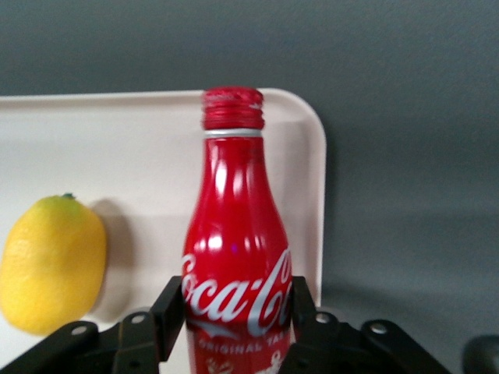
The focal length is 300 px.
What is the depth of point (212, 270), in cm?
11.9
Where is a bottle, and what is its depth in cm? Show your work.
Location: (236, 260)
Edge pixels: (188, 230), (284, 230)
Size in pixels = 284 - 188 = 96 px
Real size ≈ 4.1 cm
Distance = focal length · real size / size in pixels = 300 · 4.1 / 96 = 12.8 cm
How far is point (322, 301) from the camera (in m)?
0.18
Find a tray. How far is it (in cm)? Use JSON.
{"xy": [123, 151], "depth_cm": 21.1}
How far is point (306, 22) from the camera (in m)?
0.19
